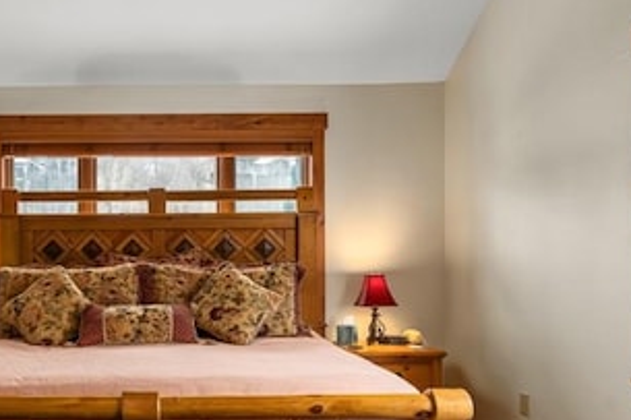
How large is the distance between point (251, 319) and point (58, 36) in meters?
2.17

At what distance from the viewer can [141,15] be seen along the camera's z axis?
3.95 meters

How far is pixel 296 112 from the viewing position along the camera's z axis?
4557 mm

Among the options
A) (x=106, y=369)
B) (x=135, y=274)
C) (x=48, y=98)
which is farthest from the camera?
(x=48, y=98)

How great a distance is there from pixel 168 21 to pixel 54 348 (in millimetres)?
2159

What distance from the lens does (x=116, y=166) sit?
14.3 ft

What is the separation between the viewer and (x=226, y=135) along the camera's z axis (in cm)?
444

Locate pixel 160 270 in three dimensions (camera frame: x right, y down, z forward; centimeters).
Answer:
(-90, 35, 366)

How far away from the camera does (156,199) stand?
4.24 metres

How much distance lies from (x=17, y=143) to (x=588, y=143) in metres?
3.32

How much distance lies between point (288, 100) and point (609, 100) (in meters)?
1.97

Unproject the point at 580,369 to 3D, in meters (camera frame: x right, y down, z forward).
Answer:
(1.20, 0.76, 3.35)

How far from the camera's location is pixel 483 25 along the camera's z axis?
435 cm

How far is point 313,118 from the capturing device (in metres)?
4.56

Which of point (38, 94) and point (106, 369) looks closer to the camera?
point (106, 369)

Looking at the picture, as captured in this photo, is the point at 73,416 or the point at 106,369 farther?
the point at 106,369

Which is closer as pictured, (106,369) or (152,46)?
(106,369)

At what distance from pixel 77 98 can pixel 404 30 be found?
2.15 m

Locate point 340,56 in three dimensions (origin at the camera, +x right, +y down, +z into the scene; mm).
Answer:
(126, -988, 4481)

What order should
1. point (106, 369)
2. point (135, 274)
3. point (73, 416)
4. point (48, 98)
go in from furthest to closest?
point (48, 98), point (135, 274), point (106, 369), point (73, 416)

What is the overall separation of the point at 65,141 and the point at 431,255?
2606 millimetres

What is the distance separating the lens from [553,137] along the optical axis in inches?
143

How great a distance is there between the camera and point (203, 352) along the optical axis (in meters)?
2.86
